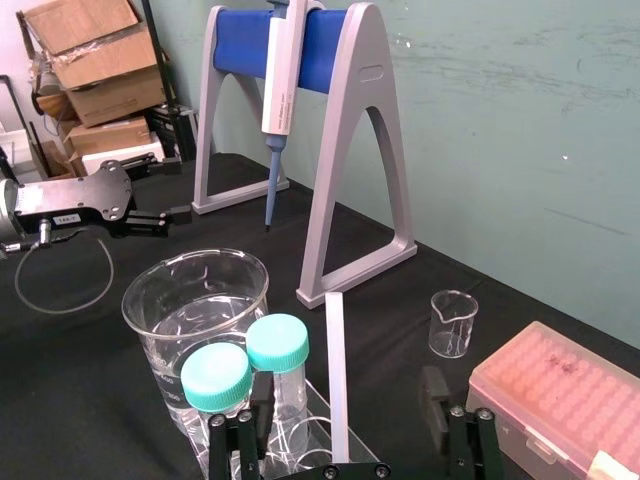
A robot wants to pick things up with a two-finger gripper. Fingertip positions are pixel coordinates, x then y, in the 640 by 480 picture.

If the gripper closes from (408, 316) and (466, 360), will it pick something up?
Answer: Yes

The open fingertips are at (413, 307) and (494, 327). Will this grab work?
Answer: Yes

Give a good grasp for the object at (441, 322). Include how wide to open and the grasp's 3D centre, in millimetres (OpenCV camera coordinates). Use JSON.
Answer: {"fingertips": [[415, 321], [485, 337]], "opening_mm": 61, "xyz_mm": [113, 75, 355]}

